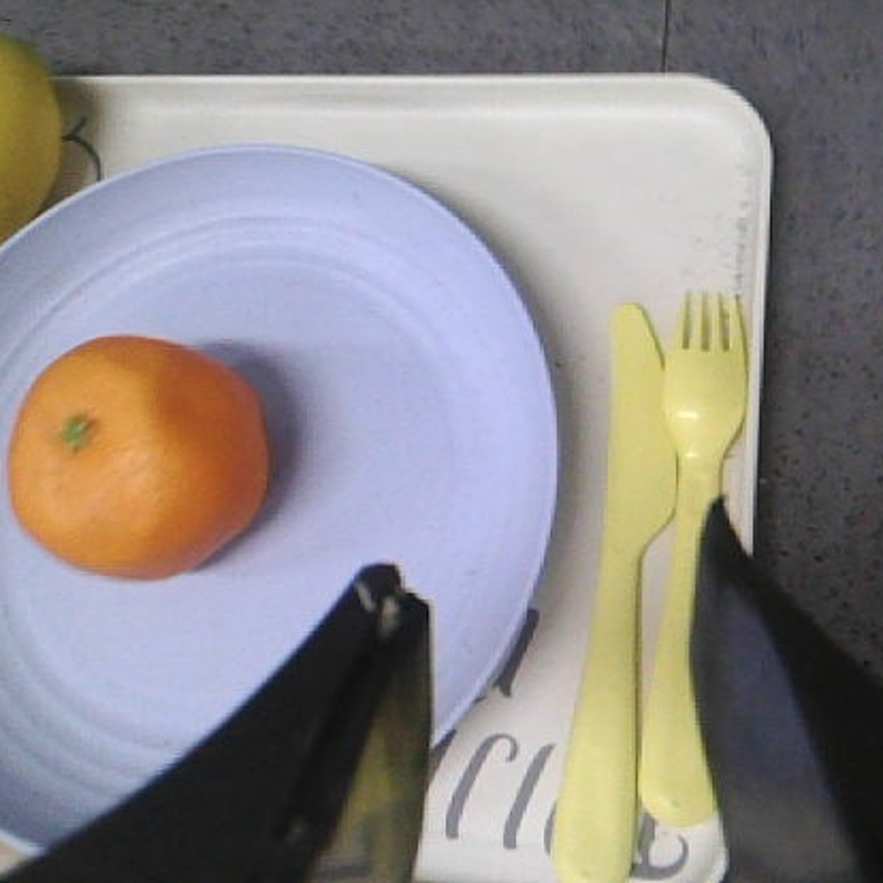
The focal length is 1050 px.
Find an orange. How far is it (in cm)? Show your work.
Location: (139, 446)
Endpoints: (14, 433), (265, 483)
Size in the image = √((265 − 14)² + (483 − 433)²) = 256 px
True size ≈ 6.8 cm
Distance from the camera = focal length × true size ÷ size in the image = 1050 × 6.8 ÷ 256 = 27.9 cm
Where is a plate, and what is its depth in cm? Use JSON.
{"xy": [39, 681], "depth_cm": 32.6}
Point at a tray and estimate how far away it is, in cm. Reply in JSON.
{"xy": [613, 190], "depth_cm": 35.1}
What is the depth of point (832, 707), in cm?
8.1
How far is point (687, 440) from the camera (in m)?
0.313
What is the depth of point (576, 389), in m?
0.330
